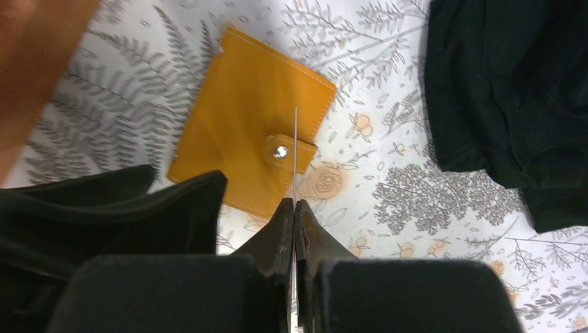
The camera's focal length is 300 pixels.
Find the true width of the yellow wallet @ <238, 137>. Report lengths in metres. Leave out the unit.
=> 0.083
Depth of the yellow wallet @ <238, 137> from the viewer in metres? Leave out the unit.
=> 0.193
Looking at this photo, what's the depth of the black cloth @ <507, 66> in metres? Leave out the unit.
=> 0.201
